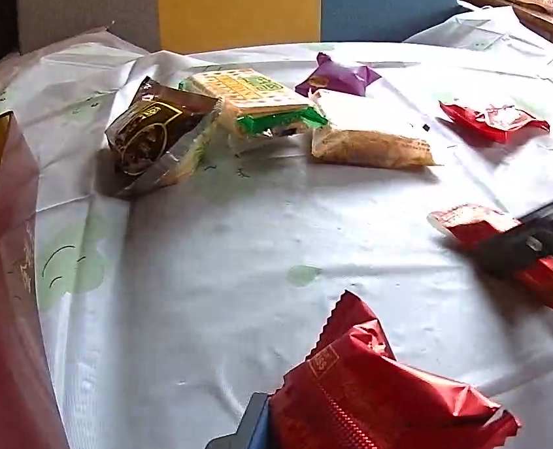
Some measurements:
camera distance the spot at pixel [170, 282] minus the spot at pixel [251, 355]	30 mm
camera distance the spot at pixel [55, 232] minus the crinkled red pouch @ [381, 430]	121 mm
camera distance the spot at pixel [405, 221] minus the spot at pixel [437, 330]	51 mm
the spot at pixel [516, 259] depth	145 mm
the spot at pixel [298, 353] range from camera	134 mm
Euclidean the crinkled red pouch @ [381, 430]–the spot at pixel [251, 355]	66 mm
